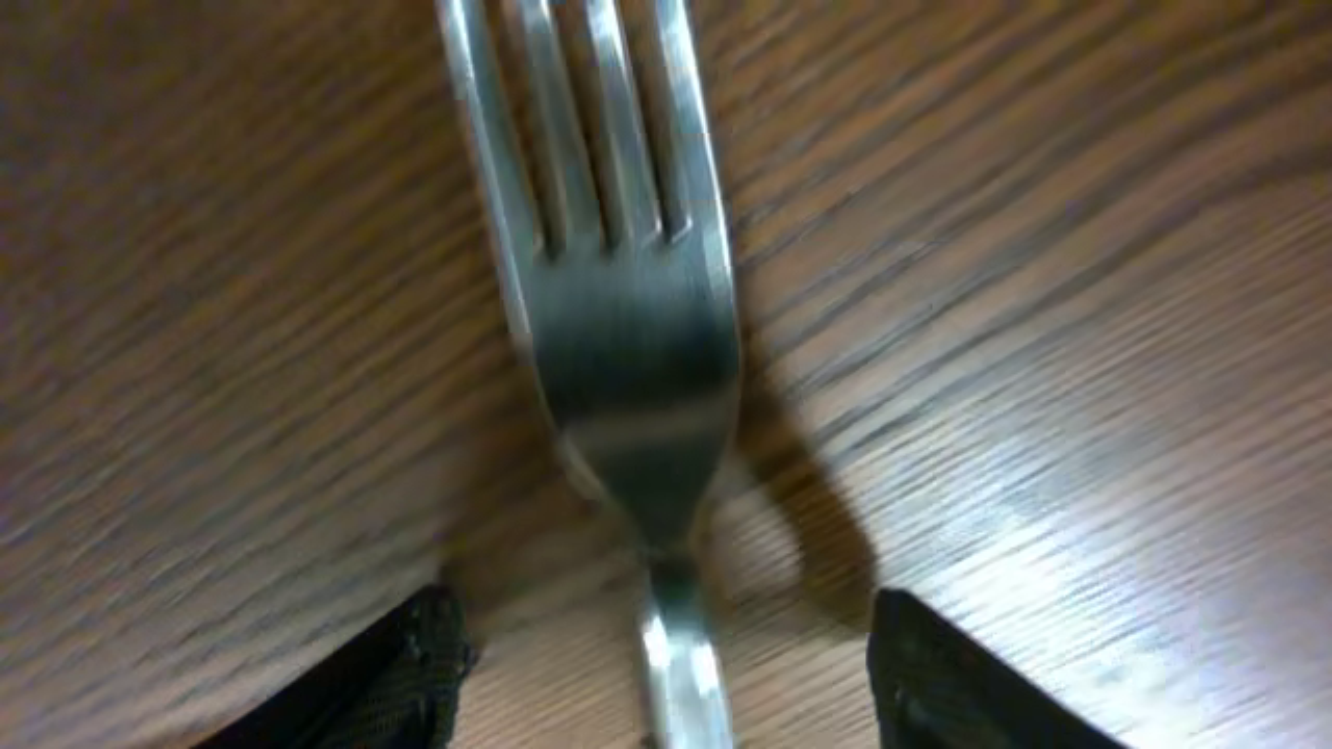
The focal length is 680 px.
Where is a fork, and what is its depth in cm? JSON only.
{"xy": [615, 315], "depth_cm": 8.1}
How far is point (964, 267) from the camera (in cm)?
8.3
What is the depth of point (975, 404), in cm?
8.8
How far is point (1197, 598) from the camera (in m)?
0.098
